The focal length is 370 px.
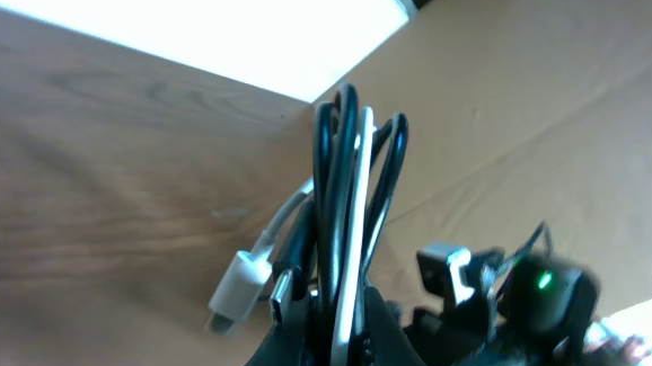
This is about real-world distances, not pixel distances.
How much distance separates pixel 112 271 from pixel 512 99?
0.829 metres

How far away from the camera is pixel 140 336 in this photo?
0.370m

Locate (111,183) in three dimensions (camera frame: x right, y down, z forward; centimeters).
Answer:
(-25.2, 0.0, 43.5)

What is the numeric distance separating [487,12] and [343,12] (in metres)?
0.348

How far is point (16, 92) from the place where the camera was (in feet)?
1.323

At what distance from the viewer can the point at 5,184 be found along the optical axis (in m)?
0.348

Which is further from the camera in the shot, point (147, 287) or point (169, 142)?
point (169, 142)

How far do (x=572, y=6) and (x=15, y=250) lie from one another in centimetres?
100.4

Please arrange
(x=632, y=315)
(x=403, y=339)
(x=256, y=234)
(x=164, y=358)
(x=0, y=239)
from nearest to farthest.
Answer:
(x=403, y=339) → (x=0, y=239) → (x=164, y=358) → (x=256, y=234) → (x=632, y=315)

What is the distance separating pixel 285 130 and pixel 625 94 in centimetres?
72.0

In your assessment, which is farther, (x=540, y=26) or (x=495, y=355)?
(x=540, y=26)

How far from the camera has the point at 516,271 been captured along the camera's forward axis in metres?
0.323

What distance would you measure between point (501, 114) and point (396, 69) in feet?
0.944

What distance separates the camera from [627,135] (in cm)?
71.6

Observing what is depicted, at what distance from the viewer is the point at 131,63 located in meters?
0.571

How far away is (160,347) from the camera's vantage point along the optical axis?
380 millimetres

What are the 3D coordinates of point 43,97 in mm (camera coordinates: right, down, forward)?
(-323, -98, 425)

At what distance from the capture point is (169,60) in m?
0.652

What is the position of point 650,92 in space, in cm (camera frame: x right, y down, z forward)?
(64.3, -17.9, 69.6)

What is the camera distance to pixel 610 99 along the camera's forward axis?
2.386 feet

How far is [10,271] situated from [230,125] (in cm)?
43.1

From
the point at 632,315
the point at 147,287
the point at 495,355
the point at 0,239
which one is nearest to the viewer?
the point at 495,355

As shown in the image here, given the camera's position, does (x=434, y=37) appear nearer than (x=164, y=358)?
No
